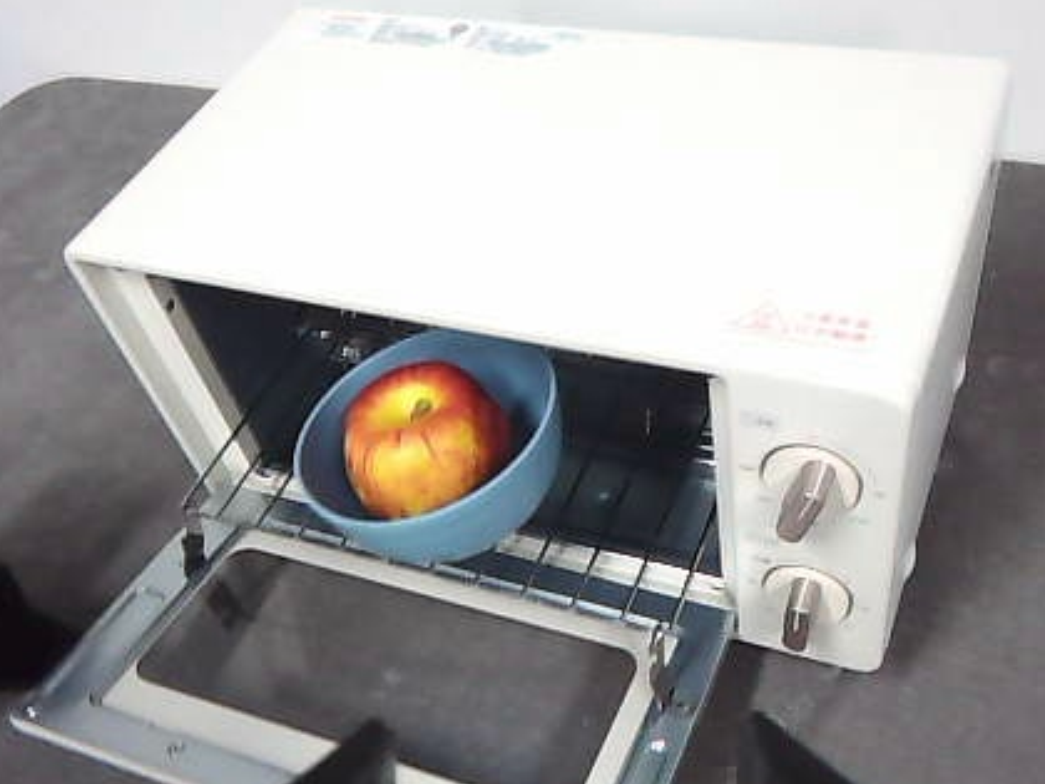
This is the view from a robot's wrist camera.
Let's figure out how wide the apple is. Give it in centimeters. 7.0
How much is the distance from the apple seen at (x=416, y=439) to the bowl seen at (x=491, y=501), in centimeters? 4.5
what is distance of the apple to the camera
Give it in centimeters. 46.0
How far away does the oven sit from the point where this was shot, in centimeters? 43.6
